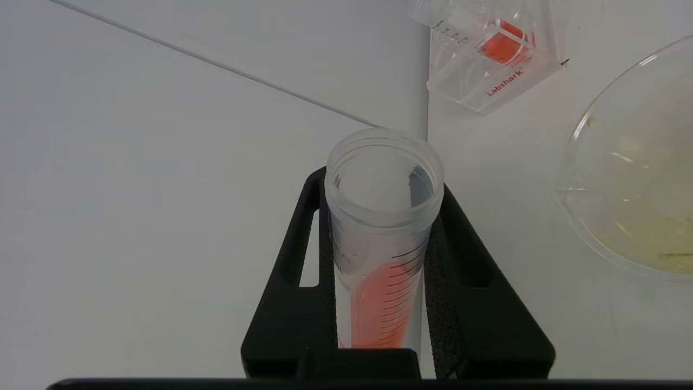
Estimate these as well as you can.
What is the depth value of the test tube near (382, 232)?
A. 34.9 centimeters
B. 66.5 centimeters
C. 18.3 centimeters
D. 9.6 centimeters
D
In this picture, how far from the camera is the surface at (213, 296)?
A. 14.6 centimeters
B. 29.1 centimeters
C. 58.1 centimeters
B
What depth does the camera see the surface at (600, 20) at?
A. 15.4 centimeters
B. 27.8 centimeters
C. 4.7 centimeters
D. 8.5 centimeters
B
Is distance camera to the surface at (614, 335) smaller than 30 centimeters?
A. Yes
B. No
A
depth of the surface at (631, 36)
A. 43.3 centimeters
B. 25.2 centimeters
B
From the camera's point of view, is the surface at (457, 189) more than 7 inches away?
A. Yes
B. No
A
